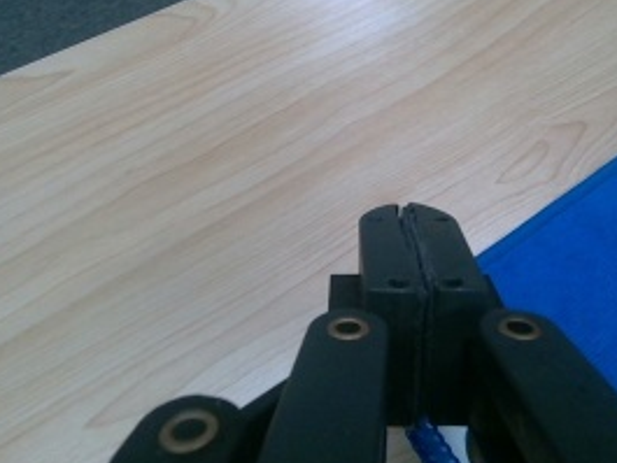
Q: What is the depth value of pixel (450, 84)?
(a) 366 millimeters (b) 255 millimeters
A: (b) 255 millimeters
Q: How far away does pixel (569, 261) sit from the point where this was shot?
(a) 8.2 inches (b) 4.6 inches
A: (a) 8.2 inches
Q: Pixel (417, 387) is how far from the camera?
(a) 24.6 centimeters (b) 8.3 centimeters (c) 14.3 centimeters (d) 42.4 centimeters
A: (b) 8.3 centimeters
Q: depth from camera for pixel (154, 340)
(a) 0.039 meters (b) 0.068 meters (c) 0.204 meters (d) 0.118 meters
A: (c) 0.204 meters
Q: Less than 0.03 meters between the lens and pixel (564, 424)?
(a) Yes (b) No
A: (b) No
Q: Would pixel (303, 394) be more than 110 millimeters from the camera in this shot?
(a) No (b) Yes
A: (a) No
